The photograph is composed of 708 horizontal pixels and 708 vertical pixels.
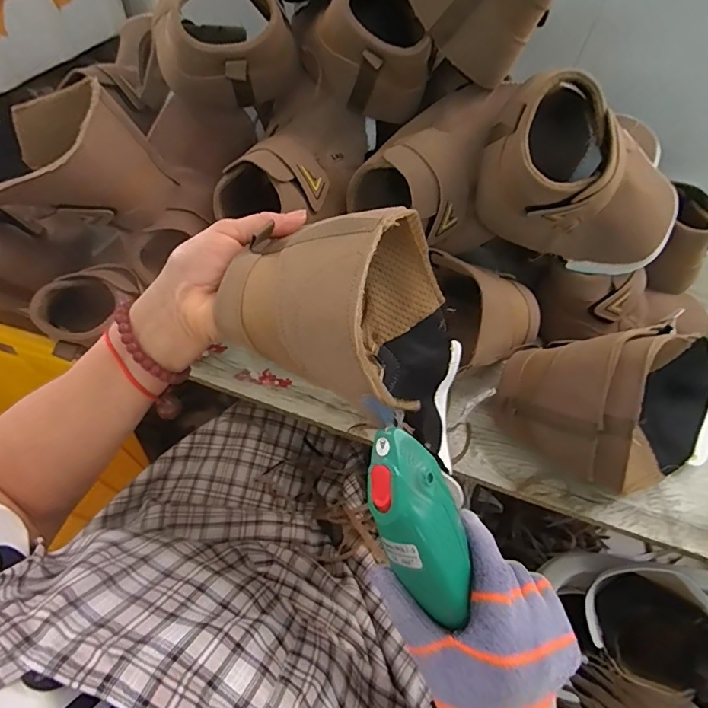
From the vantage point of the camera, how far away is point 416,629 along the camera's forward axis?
26.4cm

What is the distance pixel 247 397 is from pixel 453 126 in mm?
386

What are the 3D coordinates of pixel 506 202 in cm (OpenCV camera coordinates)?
(15.0, -14.8, 44.7)

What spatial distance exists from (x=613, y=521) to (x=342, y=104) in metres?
0.576

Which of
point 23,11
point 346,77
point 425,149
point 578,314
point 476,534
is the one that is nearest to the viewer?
point 476,534

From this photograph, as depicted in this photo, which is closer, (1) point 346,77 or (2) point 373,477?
(2) point 373,477

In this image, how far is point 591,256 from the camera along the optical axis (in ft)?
1.764

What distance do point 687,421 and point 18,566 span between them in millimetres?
657

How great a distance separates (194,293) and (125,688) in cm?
21.0

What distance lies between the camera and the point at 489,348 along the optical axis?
0.498m

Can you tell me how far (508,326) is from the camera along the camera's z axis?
50.8cm

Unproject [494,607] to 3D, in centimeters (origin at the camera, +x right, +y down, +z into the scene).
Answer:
(7.8, 14.0, 25.1)

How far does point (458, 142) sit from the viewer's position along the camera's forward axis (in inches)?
18.88

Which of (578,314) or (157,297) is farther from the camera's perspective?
(578,314)

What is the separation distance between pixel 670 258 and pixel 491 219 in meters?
0.300

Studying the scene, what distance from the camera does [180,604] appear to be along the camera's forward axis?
25.9 cm

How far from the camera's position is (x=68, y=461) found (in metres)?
0.319

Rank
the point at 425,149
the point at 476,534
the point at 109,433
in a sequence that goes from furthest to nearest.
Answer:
the point at 425,149 → the point at 109,433 → the point at 476,534

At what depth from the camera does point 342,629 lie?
42.1 centimetres

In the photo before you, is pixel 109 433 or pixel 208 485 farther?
pixel 208 485

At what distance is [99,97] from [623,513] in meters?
0.700

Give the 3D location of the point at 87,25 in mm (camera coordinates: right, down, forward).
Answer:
(-476, -586, 812)

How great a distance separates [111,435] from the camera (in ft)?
1.064
